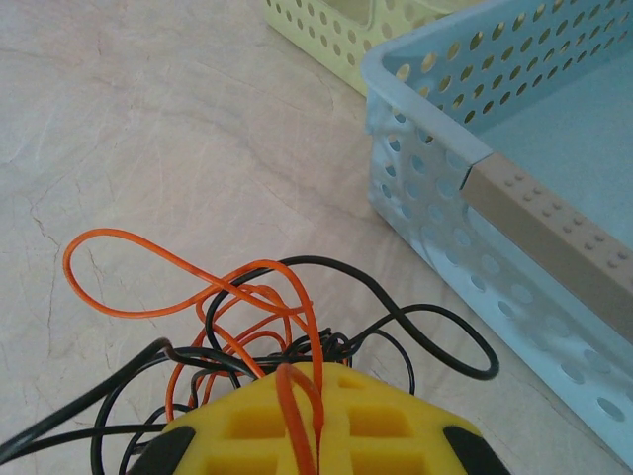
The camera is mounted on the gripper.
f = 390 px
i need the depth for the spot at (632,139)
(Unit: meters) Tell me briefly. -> Roughly 0.235 meters from the viewpoint.
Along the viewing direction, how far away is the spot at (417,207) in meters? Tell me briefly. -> I'd say 0.167 meters.
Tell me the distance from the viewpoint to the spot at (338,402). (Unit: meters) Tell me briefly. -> 0.071 meters from the camera.
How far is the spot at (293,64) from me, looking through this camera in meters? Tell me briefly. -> Its depth is about 0.291 meters.
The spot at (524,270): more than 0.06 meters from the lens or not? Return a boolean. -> True
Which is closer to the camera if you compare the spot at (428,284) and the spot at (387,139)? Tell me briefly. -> the spot at (387,139)
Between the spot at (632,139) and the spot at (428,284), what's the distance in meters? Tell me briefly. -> They're about 0.171 meters apart.
